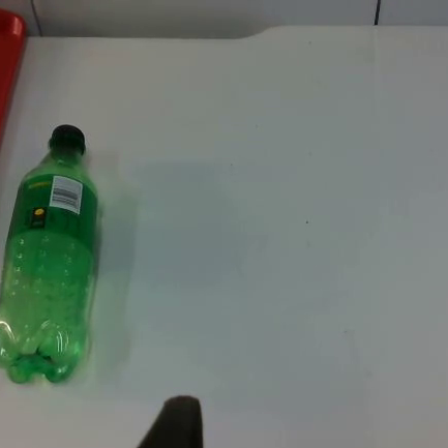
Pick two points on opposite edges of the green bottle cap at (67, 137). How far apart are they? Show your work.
True size ≈ 2.7 cm
Edge pixels: (52, 135), (83, 140)
Size in pixels = √((83 - 52)² + (140 - 135)²) = 31 px
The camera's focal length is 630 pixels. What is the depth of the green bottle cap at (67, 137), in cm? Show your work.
Depth = focal length · true size / size in pixels = 630 · 2.7 / 31 = 54.9 cm
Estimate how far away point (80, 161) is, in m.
0.568
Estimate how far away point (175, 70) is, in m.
0.683
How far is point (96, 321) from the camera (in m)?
0.477
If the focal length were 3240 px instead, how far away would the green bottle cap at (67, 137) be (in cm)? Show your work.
Depth = focal length · true size / size in pixels = 3240 · 2.7 / 31 = 282.2 cm
